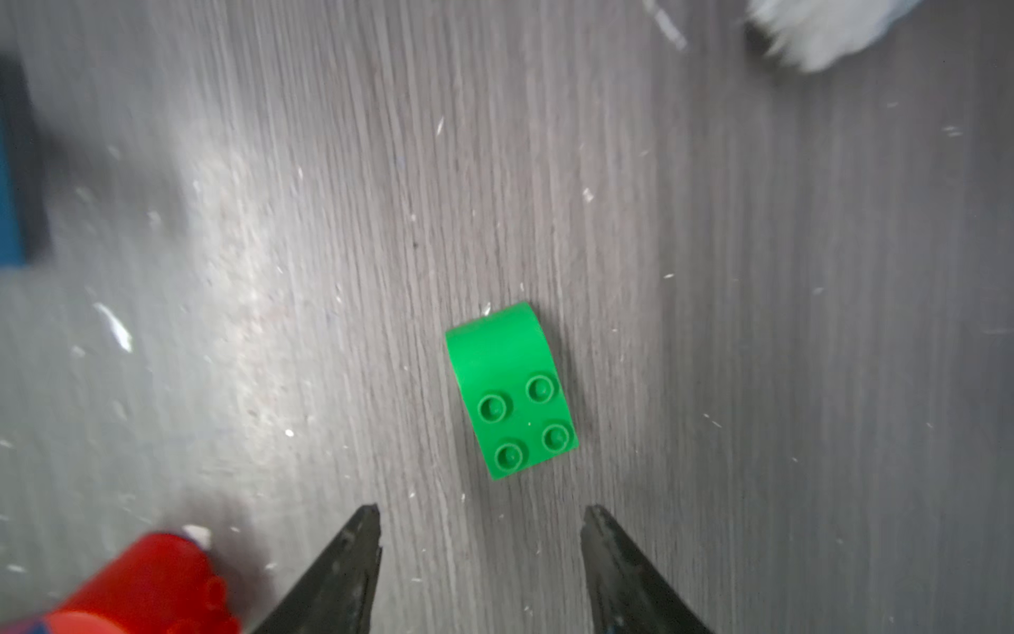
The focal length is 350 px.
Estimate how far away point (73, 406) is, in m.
0.12
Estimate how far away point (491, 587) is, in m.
0.14
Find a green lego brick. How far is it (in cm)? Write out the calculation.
Location: (498, 348)
Edges: (465, 407), (557, 373)
Apparent size = √((557 - 465)² + (407 - 373)²) = 98 px
True size ≈ 3.1 cm
Depth = focal length · true size / apparent size = 350 · 3.1 / 98 = 11.1 cm
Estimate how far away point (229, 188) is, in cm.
12.1
